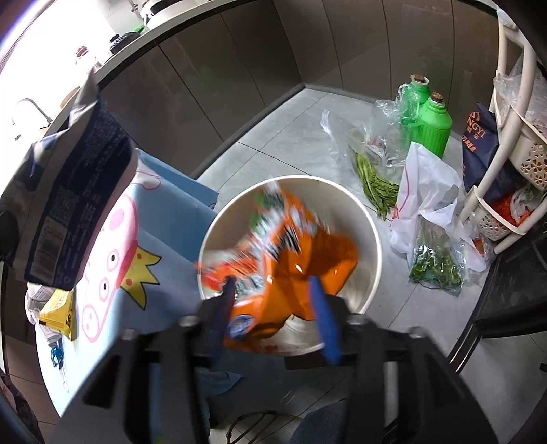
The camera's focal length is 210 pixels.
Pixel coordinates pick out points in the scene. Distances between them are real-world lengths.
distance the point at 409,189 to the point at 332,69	893 mm
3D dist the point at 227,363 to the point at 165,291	621 mm
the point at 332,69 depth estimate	918 mm
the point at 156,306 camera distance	162 mm
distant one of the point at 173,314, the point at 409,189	The point at 409,189
